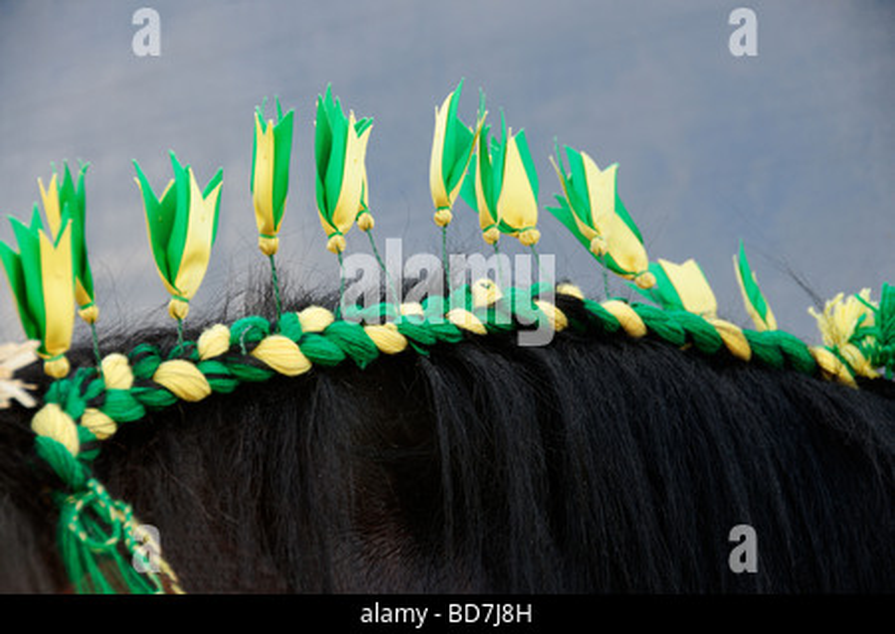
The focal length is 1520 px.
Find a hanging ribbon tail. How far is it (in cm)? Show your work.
Position in the image: (110, 547)
Opposite edges: (60, 497), (181, 593)
Span in the image = sqrt((181 - 60)^2 + (593 - 497)^2) = 154 px
Physical span ≈ 8.6 cm
Distance from the camera = focal length * physical span / span in the image = 1520 * 8.6 / 154 = 84.9 cm
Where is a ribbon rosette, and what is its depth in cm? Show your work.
Position in the image: (181, 231)
Opposite edges: (174, 154), (181, 320)
Span in the image = sqrt((181 - 174)^2 + (320 - 154)^2) = 166 px
Physical span ≈ 10.5 cm
Distance from the camera = focal length * physical span / span in the image = 1520 * 10.5 / 166 = 96.1 cm
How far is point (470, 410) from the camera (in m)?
0.962
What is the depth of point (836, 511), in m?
1.025
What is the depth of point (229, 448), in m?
0.917
